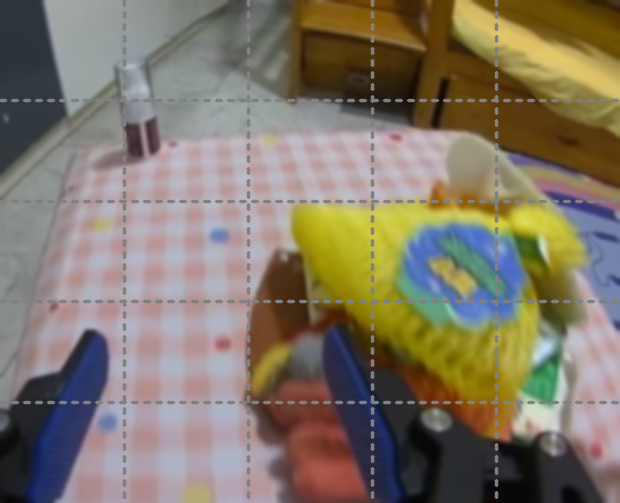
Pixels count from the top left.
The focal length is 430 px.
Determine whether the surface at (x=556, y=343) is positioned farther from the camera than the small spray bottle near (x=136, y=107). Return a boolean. False
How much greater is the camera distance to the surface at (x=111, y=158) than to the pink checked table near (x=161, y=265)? Around 88 mm.
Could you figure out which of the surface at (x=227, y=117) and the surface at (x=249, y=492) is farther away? The surface at (x=227, y=117).
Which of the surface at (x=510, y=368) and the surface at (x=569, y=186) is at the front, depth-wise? The surface at (x=510, y=368).
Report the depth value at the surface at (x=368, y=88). Around 1439 mm.
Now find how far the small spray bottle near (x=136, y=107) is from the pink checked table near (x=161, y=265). Around 157 mm.
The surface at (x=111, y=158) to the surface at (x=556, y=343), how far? Around 405 mm.
